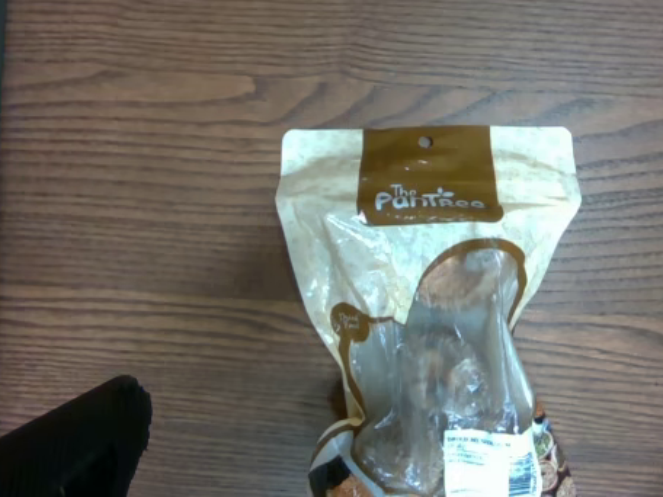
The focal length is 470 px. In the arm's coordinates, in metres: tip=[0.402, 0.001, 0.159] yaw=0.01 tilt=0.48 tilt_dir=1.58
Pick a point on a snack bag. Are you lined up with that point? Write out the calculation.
Snack bag: pixel (428, 211)
Going straight down, the gripper lands at: (395, 312)
Gap right in the image ≈ 0.015 m
Gap up in the image ≈ 0.049 m
Image right, in the arm's axes = (cos(yaw), sin(yaw)) = (cos(0.01), sin(0.01)) = (1.000, 0.010)
Image up, in the arm's axes = (-sin(yaw), cos(yaw)) = (-0.010, 1.000)
Move = gap right × image right + gap up × image up = 0.015 × (1.000, 0.010) + 0.049 × (-0.010, 1.000) = (0.015, 0.049) m
Goal = tip + move = (0.402, 0.001) + (0.015, 0.049) = (0.417, 0.050) m
Distance to move = √(0.015² + 0.049²) = 0.051 m
Lined up (within 0.02 m)? 0.051 ≥ 0.02, so no
